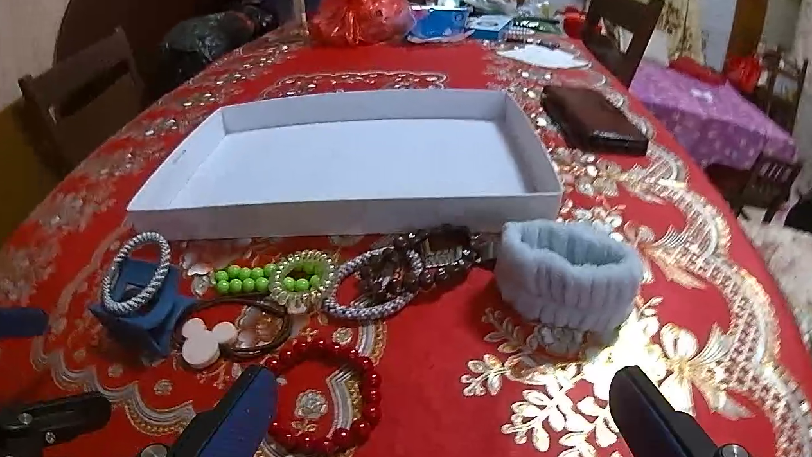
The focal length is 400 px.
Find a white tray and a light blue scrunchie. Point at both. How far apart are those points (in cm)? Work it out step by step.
White tray: at (360, 161), depth ≈ 34.8 cm
Light blue scrunchie: at (560, 274), depth ≈ 18.7 cm
Gap in the image plane ≈ 16.0 cm
Depth gap = 34.8 − 18.7 = 16.1 cm
Distance = √(gap in the image plane² + depth gap²) = √(16.0² + 16.1²) = 22.7 cm
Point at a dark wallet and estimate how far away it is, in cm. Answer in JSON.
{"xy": [588, 120], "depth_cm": 39.6}
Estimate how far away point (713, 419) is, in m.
0.164
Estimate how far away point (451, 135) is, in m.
0.389
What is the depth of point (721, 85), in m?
2.029
